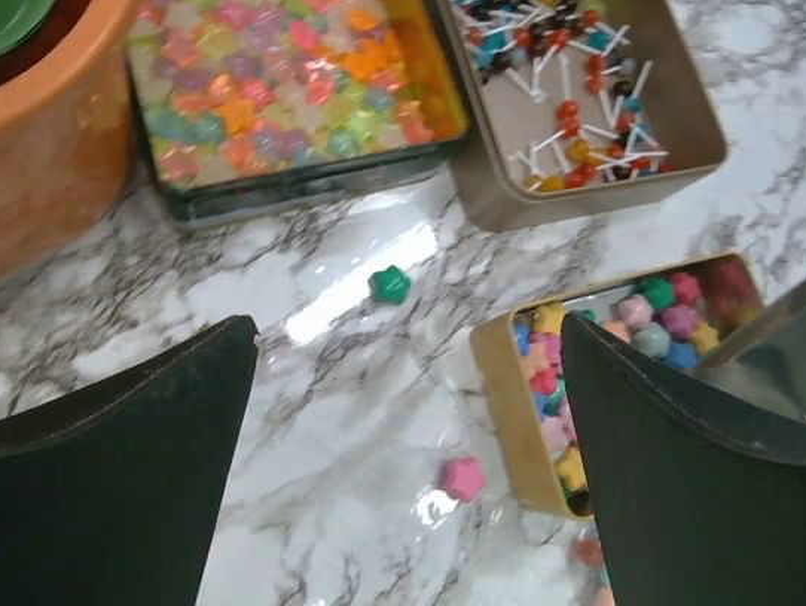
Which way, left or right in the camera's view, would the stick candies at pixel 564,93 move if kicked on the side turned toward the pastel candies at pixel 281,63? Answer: Right.
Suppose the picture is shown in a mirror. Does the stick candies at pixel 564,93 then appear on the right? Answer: No.
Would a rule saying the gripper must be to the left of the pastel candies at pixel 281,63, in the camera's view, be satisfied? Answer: No.
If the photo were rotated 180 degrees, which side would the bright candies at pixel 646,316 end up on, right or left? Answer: Left.
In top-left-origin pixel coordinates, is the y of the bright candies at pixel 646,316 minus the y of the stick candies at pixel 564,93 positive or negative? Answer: Positive.
